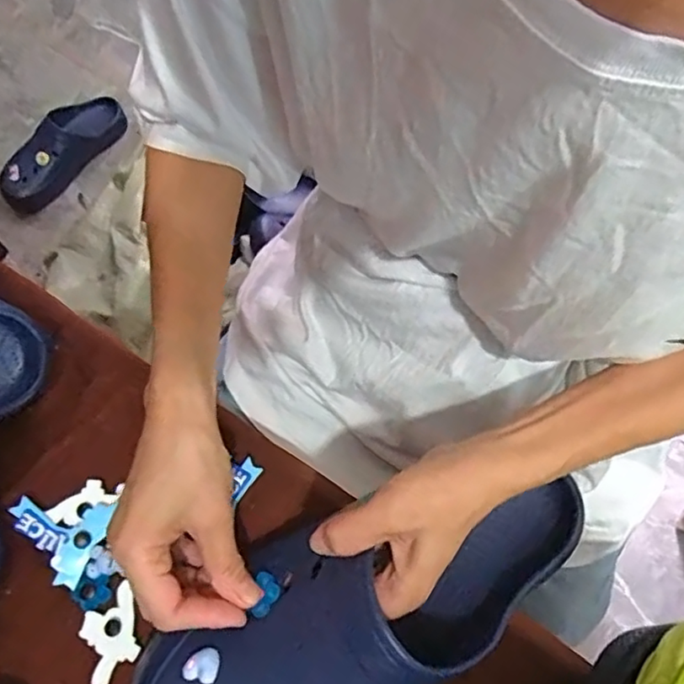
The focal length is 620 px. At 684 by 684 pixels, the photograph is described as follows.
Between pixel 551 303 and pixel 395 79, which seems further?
pixel 551 303

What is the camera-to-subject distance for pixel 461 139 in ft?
0.863

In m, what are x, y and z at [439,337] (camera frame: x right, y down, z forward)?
(0.072, -0.002, 0.465)

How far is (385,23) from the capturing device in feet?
0.823

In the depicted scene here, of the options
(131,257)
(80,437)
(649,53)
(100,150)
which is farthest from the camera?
(100,150)

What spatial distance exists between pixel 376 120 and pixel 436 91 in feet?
0.148

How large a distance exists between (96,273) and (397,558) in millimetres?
1010

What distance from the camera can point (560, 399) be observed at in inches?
14.32

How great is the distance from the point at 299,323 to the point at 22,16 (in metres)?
1.454

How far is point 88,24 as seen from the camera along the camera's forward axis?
1533 mm

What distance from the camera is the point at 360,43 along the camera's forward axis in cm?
26.7

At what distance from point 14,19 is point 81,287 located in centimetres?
82.4

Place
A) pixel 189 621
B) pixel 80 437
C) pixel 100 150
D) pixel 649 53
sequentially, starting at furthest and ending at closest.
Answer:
1. pixel 100 150
2. pixel 80 437
3. pixel 189 621
4. pixel 649 53

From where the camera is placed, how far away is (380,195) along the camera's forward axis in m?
0.347

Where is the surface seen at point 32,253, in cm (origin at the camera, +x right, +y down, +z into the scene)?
(-62.2, -17.5, 122.3)

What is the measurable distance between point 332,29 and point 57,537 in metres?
0.344

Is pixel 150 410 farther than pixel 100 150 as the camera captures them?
No

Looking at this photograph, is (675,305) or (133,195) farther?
(133,195)

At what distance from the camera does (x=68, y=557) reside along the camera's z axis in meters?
0.389

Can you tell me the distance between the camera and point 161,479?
31.4cm

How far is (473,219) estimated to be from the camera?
31.2 cm

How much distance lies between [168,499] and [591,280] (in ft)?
0.759

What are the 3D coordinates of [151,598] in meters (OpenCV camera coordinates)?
(-0.099, 0.133, 0.307)
